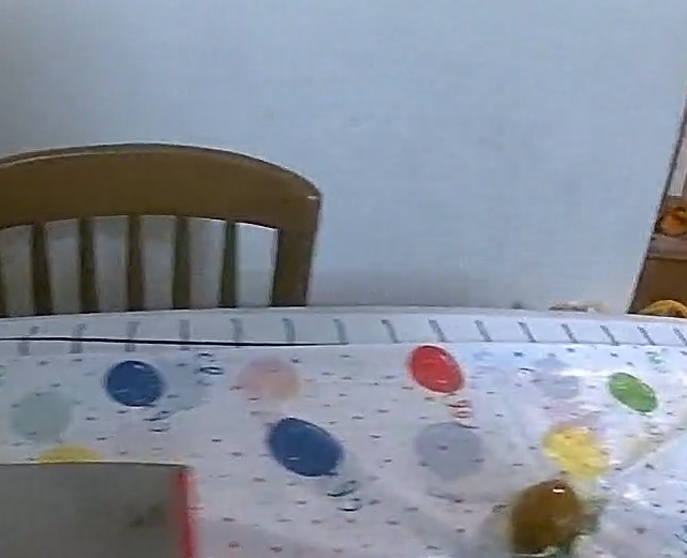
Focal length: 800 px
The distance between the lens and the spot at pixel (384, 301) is 54 in.
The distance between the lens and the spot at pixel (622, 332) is 26 in.
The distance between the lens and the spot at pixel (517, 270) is 55 in.
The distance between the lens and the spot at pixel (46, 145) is 44 in.
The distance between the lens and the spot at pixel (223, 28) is 43 in.
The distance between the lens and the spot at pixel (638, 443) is 20 in.
